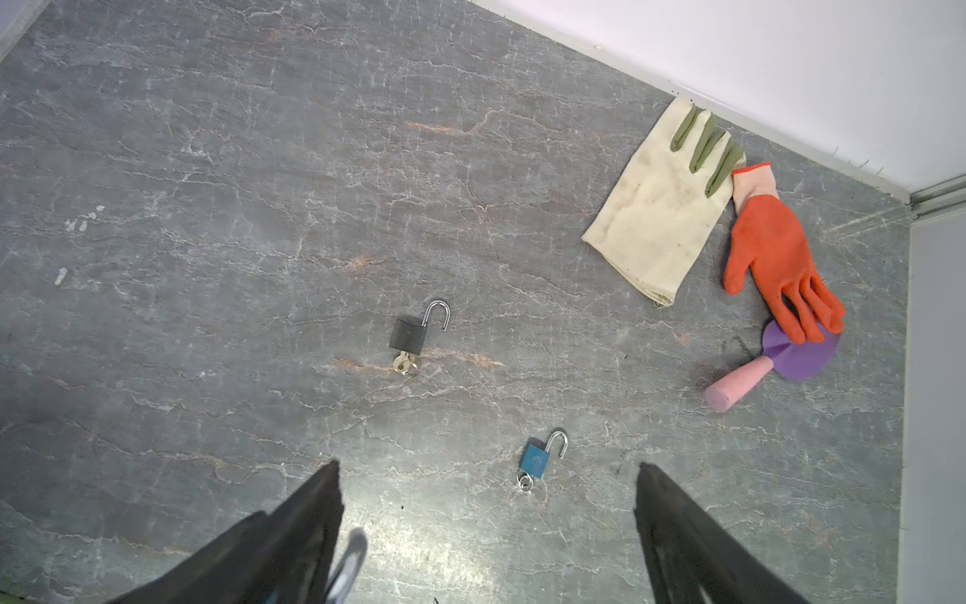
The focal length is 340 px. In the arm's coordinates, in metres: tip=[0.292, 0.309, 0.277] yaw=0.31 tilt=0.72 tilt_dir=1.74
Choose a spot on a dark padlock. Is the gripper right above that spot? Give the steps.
Dark padlock: pixel (406, 335)
Going straight down, the gripper lands at: (452, 407)
Error right in the image ≈ -0.049 m
Error up in the image ≈ 0.066 m
Image right, in the arm's axes = (cos(yaw), sin(yaw)) = (cos(0.31), sin(0.31)) = (0.952, 0.305)
Image up, in the arm's axes = (-sin(yaw), cos(yaw)) = (-0.305, 0.952)
Move = error right × image right + error up × image up = -0.049 × (0.952, 0.305) + 0.066 × (-0.305, 0.952) = (-0.067, 0.048) m
Target = tip + move = (0.292, 0.309) + (-0.067, 0.048) = (0.225, 0.357) m
Distance to move = √((-0.067)² + 0.048²) = 0.082 m
Lined up (within 0.02 m)? 0.082 ≥ 0.02, so no
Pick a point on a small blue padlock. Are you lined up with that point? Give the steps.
Small blue padlock: pixel (534, 459)
Going straight down, the gripper lands at: (452, 407)
Error right in the image ≈ 0.082 m
Error up in the image ≈ -0.047 m
Image right, in the arm's axes = (cos(yaw), sin(yaw)) = (cos(0.31), sin(0.31)) = (0.952, 0.305)
Image up, in the arm's axes = (-sin(yaw), cos(yaw)) = (-0.305, 0.952)
Move = error right × image right + error up × image up = 0.082 × (0.952, 0.305) + (-0.047) × (-0.305, 0.952) = (0.092, -0.020) m
Target = tip + move = (0.292, 0.309) + (0.092, -0.020) = (0.384, 0.289) m
Distance to move = √(0.092² + (-0.020)²) = 0.094 m
Lined up (within 0.02 m)? 0.094 ≥ 0.02, so no
